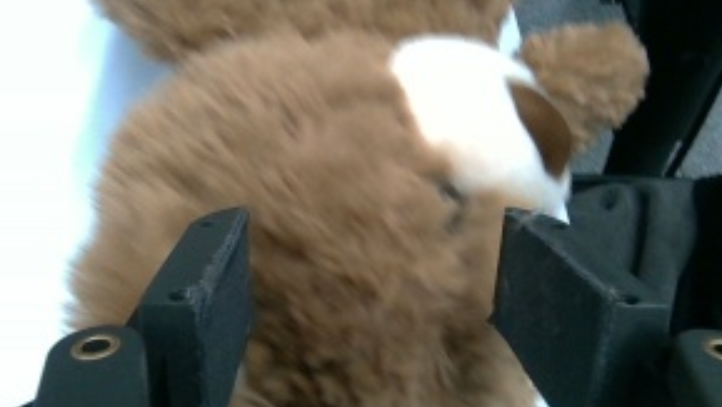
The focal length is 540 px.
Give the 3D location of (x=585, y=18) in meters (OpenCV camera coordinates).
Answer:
(0.516, -0.426, 1.286)

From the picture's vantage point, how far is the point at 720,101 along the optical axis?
45.61 inches

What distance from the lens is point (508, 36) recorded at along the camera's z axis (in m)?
0.28

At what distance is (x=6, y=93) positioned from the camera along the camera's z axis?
0.850 feet

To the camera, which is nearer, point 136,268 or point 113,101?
point 136,268

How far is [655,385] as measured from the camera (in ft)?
0.22

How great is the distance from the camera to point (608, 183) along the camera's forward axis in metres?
0.42

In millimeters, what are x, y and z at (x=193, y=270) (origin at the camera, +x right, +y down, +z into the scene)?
(-23, 9, 72)

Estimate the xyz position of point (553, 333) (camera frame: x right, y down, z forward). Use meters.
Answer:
(0.027, 0.018, 0.077)

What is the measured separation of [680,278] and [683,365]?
0.982 ft

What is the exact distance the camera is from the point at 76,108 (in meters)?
0.26

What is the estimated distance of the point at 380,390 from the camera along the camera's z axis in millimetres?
92

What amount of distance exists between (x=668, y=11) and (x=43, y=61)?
0.40m

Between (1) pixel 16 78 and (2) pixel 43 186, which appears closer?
(2) pixel 43 186

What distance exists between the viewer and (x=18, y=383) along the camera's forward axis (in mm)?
189

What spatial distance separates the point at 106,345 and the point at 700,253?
1.152 ft

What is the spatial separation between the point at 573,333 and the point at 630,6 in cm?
143.4

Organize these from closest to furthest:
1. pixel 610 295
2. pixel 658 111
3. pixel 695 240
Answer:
pixel 610 295
pixel 695 240
pixel 658 111

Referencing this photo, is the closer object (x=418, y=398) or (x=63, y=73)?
(x=418, y=398)

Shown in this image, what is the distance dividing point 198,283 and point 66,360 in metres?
0.02

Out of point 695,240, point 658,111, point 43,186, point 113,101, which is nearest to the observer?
point 43,186

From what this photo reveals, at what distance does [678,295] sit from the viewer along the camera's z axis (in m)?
0.32

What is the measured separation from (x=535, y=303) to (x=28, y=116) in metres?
0.26
